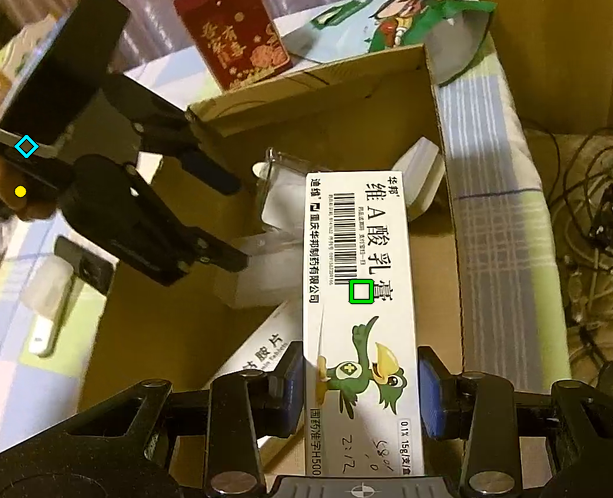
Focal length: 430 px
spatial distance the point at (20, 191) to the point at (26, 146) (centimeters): 4
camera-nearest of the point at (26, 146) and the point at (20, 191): point at (26, 146)
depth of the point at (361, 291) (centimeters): 13
